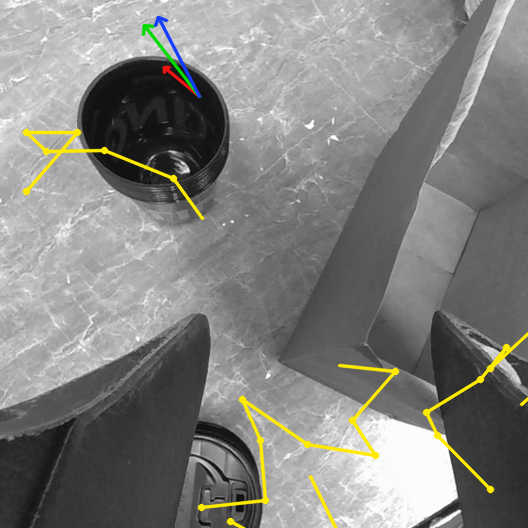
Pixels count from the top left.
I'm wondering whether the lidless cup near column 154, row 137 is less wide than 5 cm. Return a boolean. False
